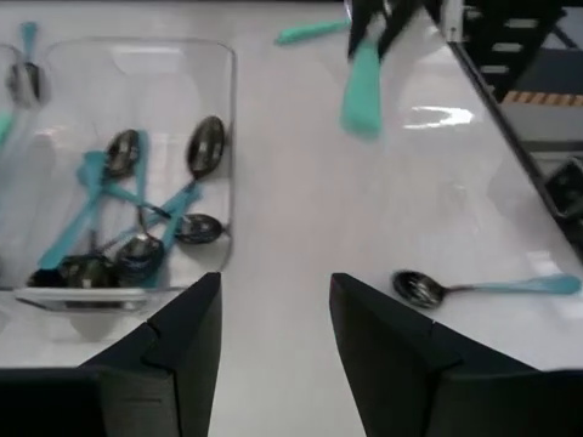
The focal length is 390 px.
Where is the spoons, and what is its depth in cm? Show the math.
Position in the image: (475, 288)
Endpoints: (393, 288), (576, 293)
Size in pixels = sqrt((576 - 393)**2 + (293 - 288)**2) = 183 px
Physical size ~ 15.6 cm
Depth = focal length * physical size / size in pixels = 390 * 15.6 / 183 = 33.2 cm
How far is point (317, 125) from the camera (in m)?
0.448
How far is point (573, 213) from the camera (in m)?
0.348
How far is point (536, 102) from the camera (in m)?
1.330
